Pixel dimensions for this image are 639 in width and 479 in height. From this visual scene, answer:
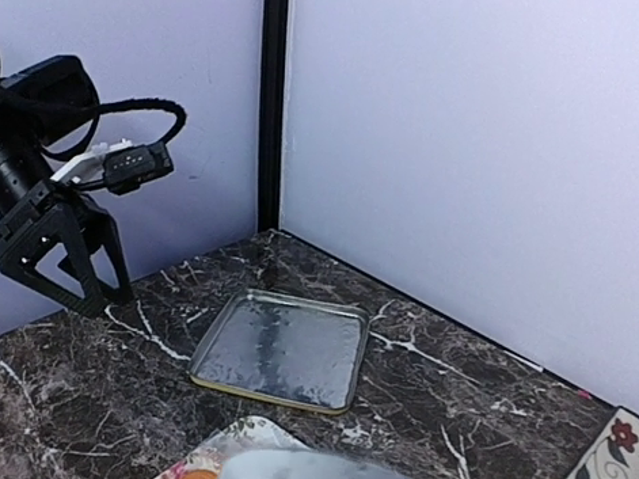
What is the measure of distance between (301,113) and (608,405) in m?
0.634

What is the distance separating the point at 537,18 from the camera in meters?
0.449

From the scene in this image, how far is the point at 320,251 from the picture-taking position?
2.629 feet

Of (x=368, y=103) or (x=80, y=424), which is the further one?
(x=368, y=103)

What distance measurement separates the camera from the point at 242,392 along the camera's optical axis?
18.34 inches

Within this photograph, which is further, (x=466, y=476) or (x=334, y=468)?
(x=466, y=476)

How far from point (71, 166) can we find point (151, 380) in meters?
0.262

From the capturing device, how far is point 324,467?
0.071 m

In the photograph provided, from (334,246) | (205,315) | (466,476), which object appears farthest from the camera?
(334,246)

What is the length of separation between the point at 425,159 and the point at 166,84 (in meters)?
0.385

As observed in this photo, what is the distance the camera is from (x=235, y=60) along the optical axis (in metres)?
0.702

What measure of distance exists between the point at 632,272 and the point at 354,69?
46.3 centimetres

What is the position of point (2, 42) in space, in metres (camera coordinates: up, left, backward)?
(0.243, 0.378, -0.435)

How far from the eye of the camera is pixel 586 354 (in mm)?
510

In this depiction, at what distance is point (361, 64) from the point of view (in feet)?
2.104

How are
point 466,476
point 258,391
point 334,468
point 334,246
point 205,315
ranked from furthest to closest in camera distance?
point 334,246 > point 205,315 > point 258,391 > point 466,476 > point 334,468

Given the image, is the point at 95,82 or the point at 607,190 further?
the point at 95,82

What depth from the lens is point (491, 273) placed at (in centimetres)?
58.5

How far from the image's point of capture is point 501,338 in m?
0.598

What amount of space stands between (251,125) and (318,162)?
13.5cm

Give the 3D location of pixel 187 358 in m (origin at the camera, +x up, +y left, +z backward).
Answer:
(-0.137, 0.153, -0.513)

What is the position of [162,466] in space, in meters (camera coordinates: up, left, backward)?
(-0.208, 0.146, -0.377)

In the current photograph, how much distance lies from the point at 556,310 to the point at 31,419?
0.624 meters
